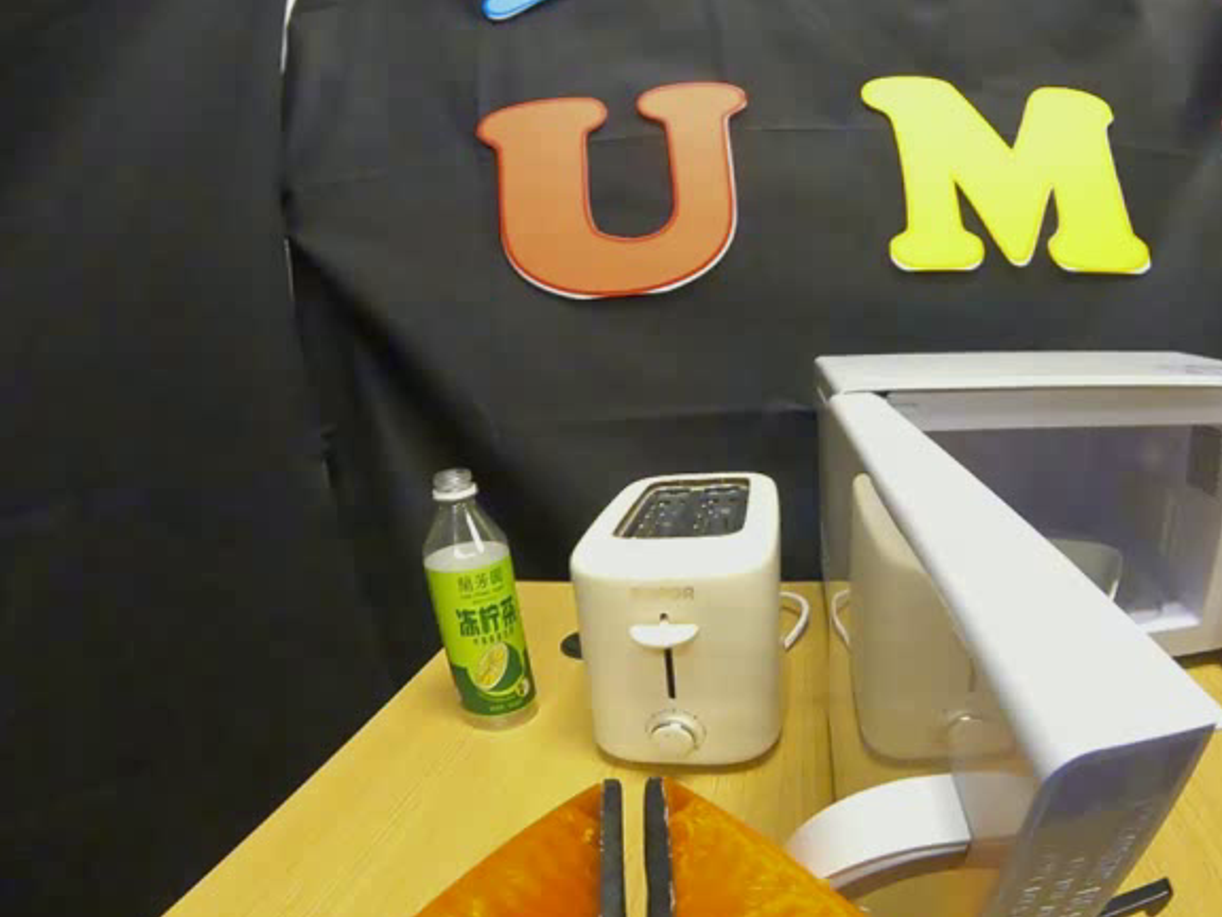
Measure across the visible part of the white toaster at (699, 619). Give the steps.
Physical span ~ 11.1 cm
Opposite edges: (579, 624), (779, 616)
Span in the image = sqrt((779 - 579)**2 + (624 - 616)**2) = 200 px
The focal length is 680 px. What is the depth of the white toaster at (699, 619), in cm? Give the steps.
Depth = focal length * physical span / span in the image = 680 * 11.1 / 200 = 37.7 cm
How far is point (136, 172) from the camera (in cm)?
44.9
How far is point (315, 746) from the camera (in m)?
0.704
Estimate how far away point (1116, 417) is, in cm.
33.7
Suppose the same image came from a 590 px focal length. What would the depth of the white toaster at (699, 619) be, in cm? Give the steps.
Depth = focal length * physical span / span in the image = 590 * 11.1 / 200 = 32.7 cm
